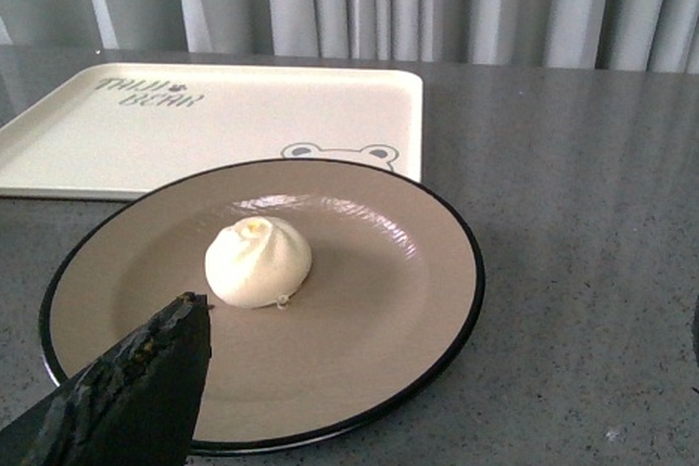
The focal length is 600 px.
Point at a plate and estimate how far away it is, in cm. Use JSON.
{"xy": [382, 313], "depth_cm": 31.2}
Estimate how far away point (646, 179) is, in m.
0.485
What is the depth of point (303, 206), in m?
0.380
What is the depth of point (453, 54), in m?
0.712
